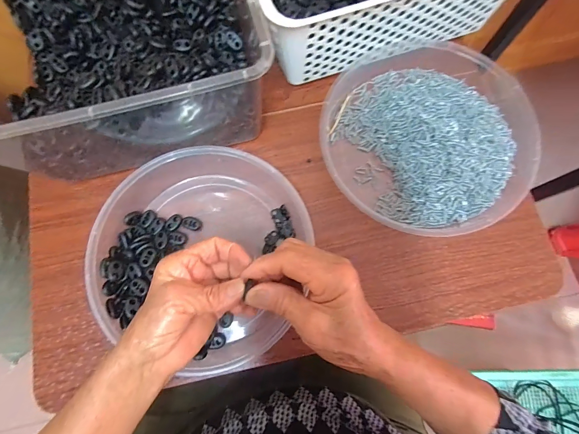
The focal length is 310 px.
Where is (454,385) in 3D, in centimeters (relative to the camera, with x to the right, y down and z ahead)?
(13.1, 13.3, 24.7)

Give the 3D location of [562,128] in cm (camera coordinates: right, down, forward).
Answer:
(82.7, -26.7, 94.2)

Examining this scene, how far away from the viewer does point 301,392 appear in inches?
14.93

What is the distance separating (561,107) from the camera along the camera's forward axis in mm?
945

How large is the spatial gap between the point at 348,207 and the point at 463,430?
8.93 inches

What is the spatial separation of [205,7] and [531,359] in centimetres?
113.0

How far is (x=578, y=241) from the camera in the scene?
2.758ft

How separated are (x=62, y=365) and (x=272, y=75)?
16.13 inches

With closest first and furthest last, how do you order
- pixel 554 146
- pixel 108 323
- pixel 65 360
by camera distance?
pixel 108 323 < pixel 65 360 < pixel 554 146

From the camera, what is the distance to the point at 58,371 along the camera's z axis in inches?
13.06

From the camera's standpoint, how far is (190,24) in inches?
14.91

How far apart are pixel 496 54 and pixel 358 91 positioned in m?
0.56

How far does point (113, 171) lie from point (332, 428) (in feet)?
1.26

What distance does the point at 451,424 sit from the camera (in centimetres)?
24.5

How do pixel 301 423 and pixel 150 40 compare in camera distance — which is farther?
pixel 150 40

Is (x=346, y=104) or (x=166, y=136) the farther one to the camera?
(x=346, y=104)

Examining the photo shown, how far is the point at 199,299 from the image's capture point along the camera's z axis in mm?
241

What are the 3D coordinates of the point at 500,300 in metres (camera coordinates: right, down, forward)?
(0.234, 0.093, 0.345)

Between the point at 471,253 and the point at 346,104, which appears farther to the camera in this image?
the point at 346,104

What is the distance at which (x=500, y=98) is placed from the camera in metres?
0.37

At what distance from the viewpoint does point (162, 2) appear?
364mm

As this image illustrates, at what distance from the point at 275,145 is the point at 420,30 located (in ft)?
0.71

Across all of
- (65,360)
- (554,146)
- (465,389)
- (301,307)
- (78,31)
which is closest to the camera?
(301,307)
